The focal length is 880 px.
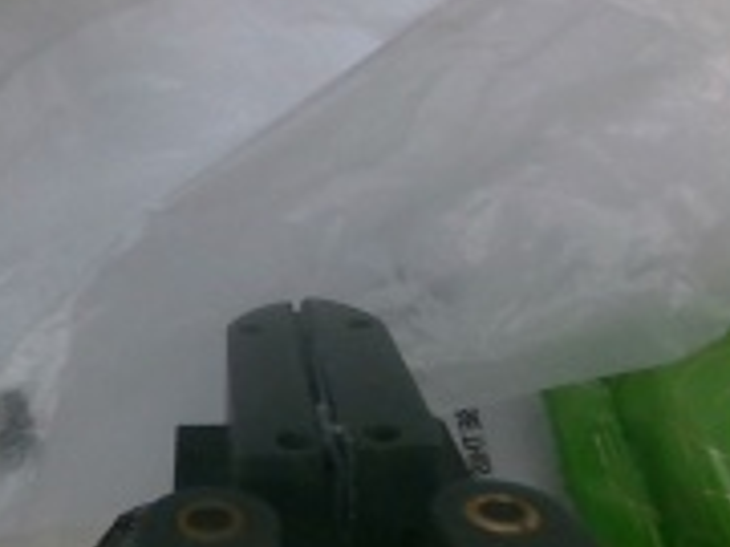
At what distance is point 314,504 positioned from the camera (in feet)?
0.250

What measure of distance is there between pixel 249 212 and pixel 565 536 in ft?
0.360

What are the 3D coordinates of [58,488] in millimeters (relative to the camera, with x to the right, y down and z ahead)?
(-52, 36, 141)

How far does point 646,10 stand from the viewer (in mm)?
182

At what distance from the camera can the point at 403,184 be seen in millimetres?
167

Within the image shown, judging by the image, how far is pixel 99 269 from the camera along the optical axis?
6.59 inches

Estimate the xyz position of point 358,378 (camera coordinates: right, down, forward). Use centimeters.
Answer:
(-0.1, 1.1, 8.9)

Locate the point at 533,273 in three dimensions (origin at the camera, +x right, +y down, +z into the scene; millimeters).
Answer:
(27, 0, 150)

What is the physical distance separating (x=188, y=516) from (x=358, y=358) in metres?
0.030

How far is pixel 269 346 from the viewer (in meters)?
0.097

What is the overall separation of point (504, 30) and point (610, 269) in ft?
0.193

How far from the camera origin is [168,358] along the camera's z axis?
0.512ft

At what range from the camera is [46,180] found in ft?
0.594

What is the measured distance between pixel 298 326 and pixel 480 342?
0.045 metres

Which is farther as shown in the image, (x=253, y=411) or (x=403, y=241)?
(x=403, y=241)

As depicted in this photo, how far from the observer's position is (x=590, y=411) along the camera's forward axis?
12.9 cm

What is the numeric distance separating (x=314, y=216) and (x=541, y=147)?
0.139ft

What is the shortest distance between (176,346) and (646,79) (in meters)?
0.099

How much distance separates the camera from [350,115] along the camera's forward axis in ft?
0.570
